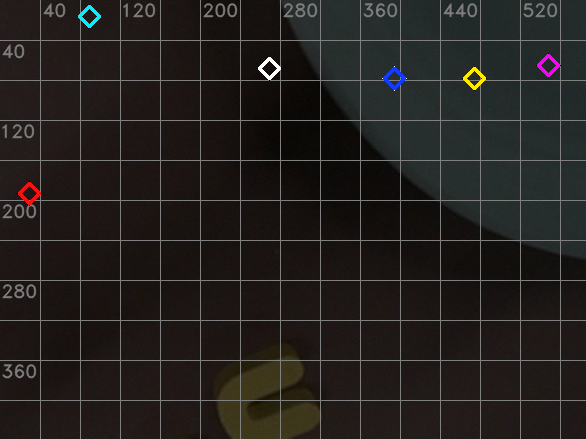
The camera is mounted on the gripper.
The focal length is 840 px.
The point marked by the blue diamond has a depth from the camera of 19 cm.
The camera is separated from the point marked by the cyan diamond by 18 cm.
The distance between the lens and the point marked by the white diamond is 19 cm.
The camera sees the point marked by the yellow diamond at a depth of 20 cm.
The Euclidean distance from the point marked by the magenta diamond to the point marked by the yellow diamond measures 2 cm.
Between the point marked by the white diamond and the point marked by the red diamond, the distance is 6 cm.
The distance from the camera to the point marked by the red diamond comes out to 19 cm.
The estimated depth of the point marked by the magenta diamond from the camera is 20 cm.
